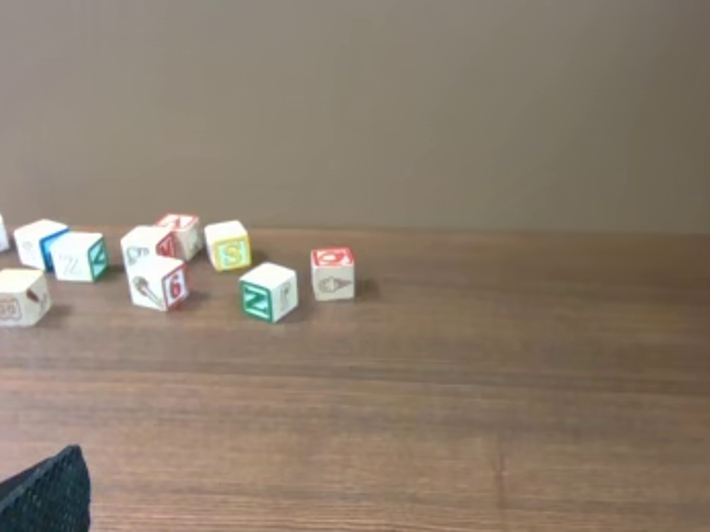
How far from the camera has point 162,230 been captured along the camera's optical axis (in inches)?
21.77

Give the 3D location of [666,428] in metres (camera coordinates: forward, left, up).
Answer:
(0.373, -0.181, -0.095)

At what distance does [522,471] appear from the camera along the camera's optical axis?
34.8cm

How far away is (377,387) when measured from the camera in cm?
41.6

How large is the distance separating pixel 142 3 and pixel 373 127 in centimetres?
21.6

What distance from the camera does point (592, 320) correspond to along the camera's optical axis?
1.571 ft

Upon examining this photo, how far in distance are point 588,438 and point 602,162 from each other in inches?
12.07

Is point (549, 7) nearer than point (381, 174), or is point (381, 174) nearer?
point (549, 7)

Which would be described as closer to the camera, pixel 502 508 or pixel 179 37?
pixel 502 508

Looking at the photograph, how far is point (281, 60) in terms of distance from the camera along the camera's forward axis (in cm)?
56.8

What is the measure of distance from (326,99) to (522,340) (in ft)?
0.90

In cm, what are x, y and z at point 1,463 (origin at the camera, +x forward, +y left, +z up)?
(36.7, 18.6, -10.4)

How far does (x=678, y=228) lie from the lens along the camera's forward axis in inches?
24.05

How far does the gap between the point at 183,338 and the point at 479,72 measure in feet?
1.06

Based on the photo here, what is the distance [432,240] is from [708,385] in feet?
0.89

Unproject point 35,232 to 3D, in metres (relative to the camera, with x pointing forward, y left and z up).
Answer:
(0.554, 0.255, 0.028)

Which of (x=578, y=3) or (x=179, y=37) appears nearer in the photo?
(x=578, y=3)

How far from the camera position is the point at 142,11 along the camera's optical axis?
558 mm

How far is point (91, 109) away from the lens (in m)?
0.60

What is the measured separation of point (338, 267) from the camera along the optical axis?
1.651ft

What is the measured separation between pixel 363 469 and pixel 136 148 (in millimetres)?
392

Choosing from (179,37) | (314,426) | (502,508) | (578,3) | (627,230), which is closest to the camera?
(502,508)

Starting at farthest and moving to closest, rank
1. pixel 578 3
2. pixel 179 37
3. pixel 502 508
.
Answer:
pixel 179 37 > pixel 578 3 > pixel 502 508
